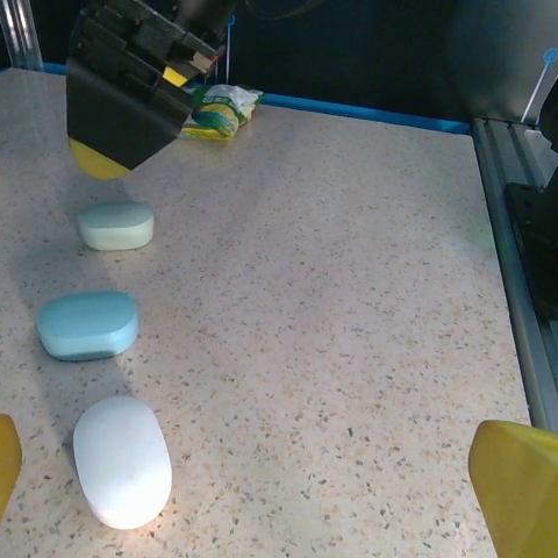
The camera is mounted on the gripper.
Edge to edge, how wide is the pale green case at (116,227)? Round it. Maybe 4 centimeters.
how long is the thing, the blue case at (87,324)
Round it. Roughly 6 centimeters.
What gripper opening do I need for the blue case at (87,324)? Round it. Maybe 4 centimeters.
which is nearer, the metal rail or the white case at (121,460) Looks like the white case.
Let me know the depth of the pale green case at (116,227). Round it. Its depth is about 34 centimeters.
